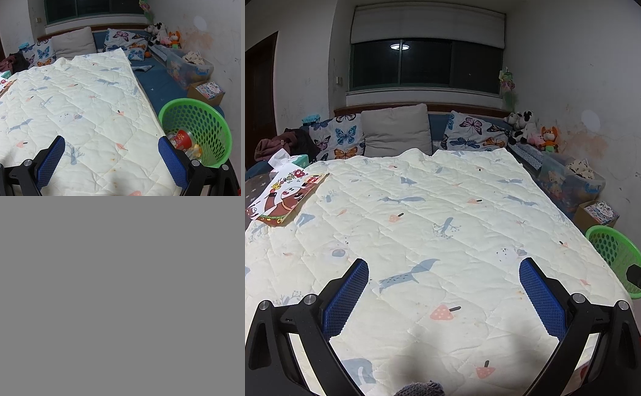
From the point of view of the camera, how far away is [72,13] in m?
1.94

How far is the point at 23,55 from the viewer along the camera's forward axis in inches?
54.60

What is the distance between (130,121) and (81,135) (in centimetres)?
11.9

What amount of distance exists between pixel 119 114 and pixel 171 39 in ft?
4.64

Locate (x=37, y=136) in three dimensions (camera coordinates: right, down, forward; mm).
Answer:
(-206, 94, 241)

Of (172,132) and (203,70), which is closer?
(172,132)

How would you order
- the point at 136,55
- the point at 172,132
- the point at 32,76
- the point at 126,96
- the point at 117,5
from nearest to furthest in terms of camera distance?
1. the point at 126,96
2. the point at 172,132
3. the point at 32,76
4. the point at 136,55
5. the point at 117,5

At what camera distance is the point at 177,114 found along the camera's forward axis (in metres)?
0.42

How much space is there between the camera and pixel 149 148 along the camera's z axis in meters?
0.23

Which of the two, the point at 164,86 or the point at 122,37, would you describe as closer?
the point at 164,86

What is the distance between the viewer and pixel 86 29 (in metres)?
1.45

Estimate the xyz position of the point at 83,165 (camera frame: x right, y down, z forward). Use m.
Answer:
(-0.067, 0.125, 0.195)

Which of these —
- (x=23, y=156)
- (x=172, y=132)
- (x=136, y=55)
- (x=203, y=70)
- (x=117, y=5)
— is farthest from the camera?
(x=117, y=5)

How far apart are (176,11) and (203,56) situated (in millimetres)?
714

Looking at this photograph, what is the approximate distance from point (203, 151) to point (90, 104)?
1.546 ft

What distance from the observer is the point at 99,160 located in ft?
0.67

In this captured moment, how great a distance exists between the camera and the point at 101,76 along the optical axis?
474 millimetres

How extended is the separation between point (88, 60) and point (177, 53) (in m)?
0.89

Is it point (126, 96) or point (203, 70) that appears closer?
point (126, 96)

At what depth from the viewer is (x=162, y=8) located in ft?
4.57

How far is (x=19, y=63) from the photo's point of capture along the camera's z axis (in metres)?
1.36

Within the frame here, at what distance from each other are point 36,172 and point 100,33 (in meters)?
1.81

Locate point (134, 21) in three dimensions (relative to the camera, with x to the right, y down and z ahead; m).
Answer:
(0.311, -1.538, 2.103)
